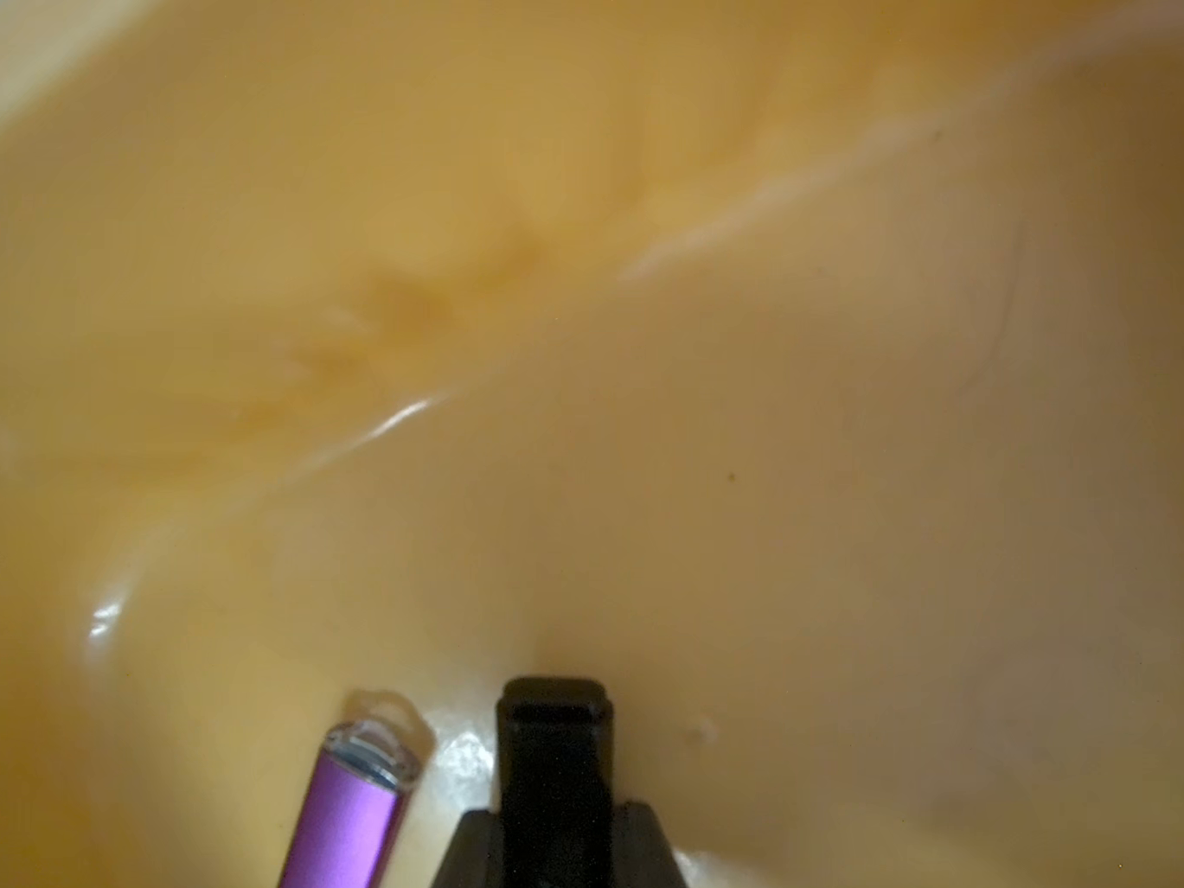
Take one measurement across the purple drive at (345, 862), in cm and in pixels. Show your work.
Actual size ≈ 1.7 cm
Edge pixels: (290, 842), (381, 875)
Apparent size = sqrt((381 - 290)^2 + (875 - 842)^2) = 97 px
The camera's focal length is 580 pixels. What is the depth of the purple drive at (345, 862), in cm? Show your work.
Distance from the camera = focal length * actual size / apparent size = 580 * 1.7 / 97 = 10.2 cm
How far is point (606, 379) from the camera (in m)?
0.089
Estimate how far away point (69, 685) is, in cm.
11.1
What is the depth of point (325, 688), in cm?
10.4
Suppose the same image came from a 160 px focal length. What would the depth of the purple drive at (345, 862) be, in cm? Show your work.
Distance from the camera = focal length * actual size / apparent size = 160 * 1.7 / 97 = 2.8 cm
